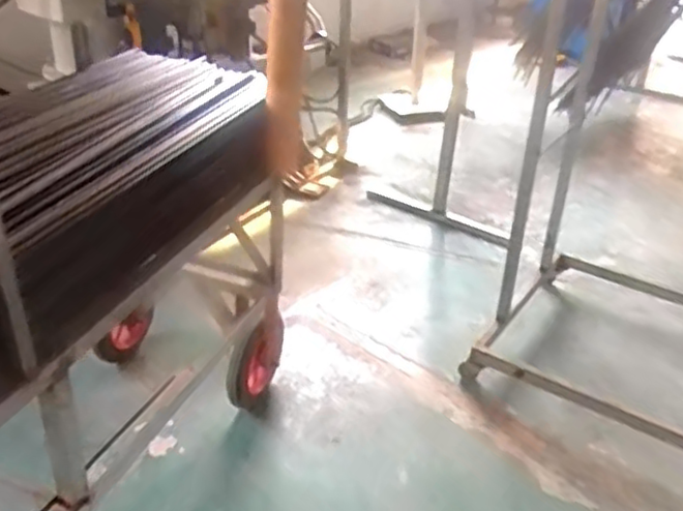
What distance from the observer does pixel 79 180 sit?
1.329 meters

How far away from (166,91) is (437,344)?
4.063 ft

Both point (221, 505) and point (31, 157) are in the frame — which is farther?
point (221, 505)

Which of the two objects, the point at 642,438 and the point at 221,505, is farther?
the point at 642,438

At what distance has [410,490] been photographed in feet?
6.243

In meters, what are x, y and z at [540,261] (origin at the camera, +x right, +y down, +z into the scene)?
(0.765, 0.022, 2.697)

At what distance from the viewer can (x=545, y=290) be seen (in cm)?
265.9

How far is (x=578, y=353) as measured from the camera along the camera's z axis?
7.947 ft

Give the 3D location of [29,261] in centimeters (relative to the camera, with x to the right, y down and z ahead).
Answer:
(-52.1, 0.9, 118.8)

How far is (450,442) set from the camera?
2057 millimetres

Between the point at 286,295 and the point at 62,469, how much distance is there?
4.289 ft

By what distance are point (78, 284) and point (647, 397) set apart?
1799 millimetres

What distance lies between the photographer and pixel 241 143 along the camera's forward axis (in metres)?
1.622

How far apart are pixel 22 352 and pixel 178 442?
0.897m

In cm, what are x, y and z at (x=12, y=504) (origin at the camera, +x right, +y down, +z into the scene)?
(-78.4, 59.3, 170.8)

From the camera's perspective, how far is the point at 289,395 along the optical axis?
2.151 metres

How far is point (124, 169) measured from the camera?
137.5 centimetres

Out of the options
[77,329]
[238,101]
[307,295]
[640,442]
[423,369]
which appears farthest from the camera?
[307,295]

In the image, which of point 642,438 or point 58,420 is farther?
point 642,438

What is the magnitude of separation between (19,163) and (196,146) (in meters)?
0.353

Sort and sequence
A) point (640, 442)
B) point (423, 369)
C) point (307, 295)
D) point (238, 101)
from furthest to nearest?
1. point (307, 295)
2. point (423, 369)
3. point (640, 442)
4. point (238, 101)

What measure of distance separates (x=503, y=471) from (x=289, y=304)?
954 millimetres

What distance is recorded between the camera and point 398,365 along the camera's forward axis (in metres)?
2.303
